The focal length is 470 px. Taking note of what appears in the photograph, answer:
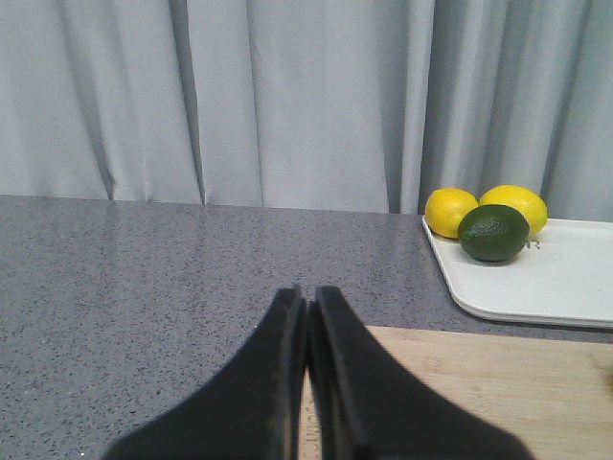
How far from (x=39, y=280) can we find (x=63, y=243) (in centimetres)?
9.1

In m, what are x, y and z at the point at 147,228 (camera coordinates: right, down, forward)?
(-0.208, 0.026, 0.614)

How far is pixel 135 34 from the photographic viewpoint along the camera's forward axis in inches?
24.56

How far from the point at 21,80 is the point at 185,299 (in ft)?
1.425

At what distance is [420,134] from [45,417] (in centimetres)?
55.2

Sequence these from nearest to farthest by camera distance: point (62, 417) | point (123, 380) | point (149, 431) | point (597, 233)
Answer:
1. point (149, 431)
2. point (62, 417)
3. point (123, 380)
4. point (597, 233)

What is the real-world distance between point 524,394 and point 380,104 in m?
0.433

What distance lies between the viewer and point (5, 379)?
0.340 metres

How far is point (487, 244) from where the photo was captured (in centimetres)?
51.9

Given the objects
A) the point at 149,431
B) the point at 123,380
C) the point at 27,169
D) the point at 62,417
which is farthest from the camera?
the point at 27,169

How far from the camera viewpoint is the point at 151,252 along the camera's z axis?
0.548 m

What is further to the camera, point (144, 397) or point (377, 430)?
point (144, 397)

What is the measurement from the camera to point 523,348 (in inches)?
14.56

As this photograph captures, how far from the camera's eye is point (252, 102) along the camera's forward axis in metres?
0.653

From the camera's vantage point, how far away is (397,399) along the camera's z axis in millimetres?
69

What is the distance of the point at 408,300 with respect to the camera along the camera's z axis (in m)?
0.463

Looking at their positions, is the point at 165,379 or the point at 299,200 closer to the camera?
the point at 165,379

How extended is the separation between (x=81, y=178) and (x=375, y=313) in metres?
0.501

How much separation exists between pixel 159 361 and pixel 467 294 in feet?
0.976

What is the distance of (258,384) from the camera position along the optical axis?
0.241 feet

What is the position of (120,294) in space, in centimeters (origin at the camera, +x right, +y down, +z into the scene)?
(-18.1, 8.3, 45.7)

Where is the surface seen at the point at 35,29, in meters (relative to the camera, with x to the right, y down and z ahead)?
(-0.361, -0.239, 0.629)

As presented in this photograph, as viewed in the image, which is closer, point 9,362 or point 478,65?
point 9,362
